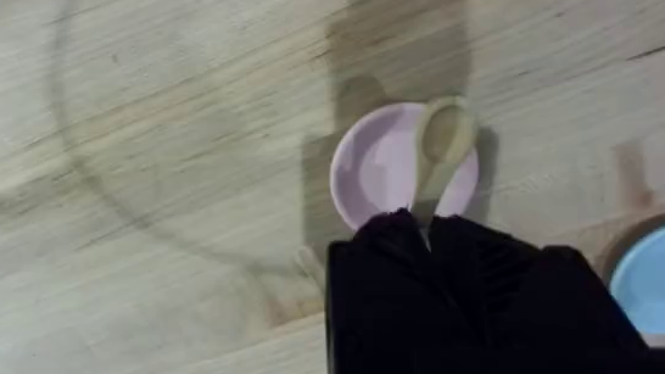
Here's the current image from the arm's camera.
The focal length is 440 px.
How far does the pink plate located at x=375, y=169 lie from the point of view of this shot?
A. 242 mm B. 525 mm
A. 242 mm
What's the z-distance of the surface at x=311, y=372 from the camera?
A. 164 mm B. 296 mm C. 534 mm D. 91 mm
B. 296 mm
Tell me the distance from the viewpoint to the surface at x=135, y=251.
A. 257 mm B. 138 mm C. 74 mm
A. 257 mm
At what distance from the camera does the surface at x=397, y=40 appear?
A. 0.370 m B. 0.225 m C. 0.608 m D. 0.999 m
B. 0.225 m
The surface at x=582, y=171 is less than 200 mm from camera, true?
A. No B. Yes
A. No
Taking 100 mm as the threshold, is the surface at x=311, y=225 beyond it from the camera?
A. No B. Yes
B. Yes
